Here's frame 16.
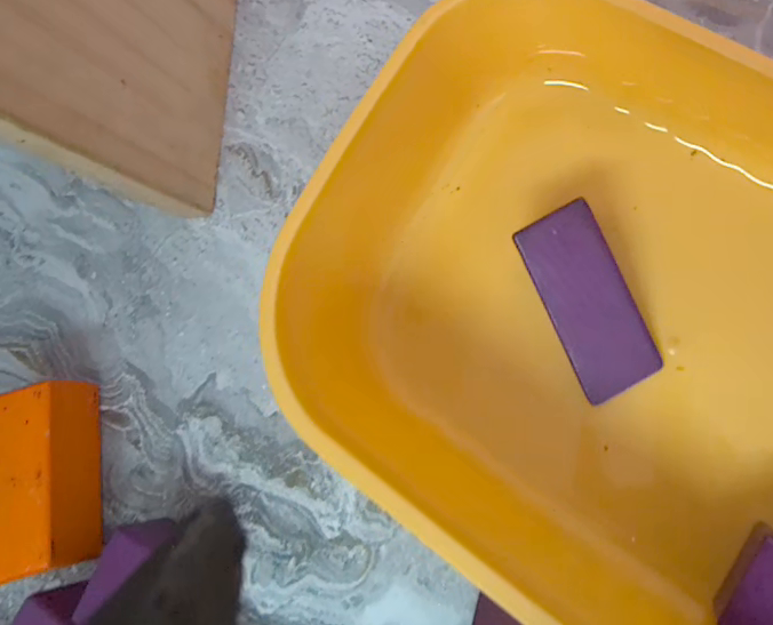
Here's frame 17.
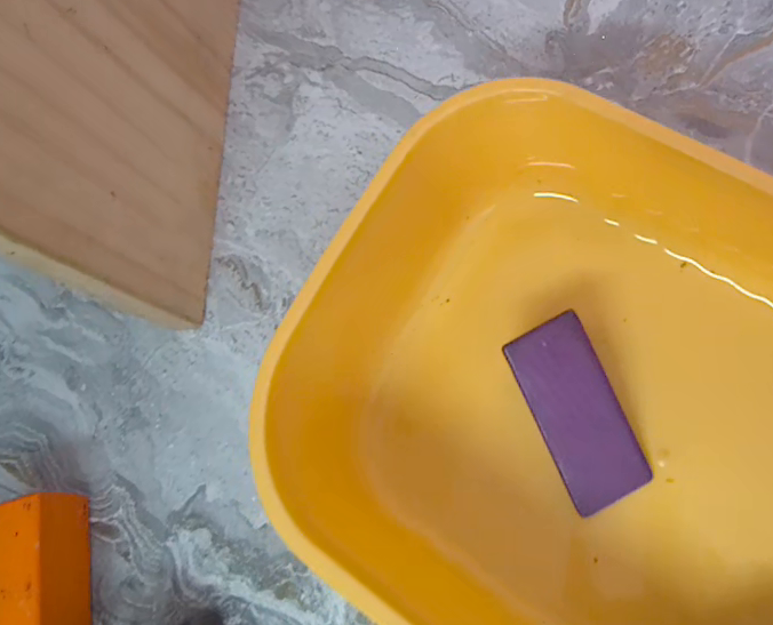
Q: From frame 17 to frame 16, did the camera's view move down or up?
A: Down
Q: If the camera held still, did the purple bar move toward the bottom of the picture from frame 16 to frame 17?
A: Yes
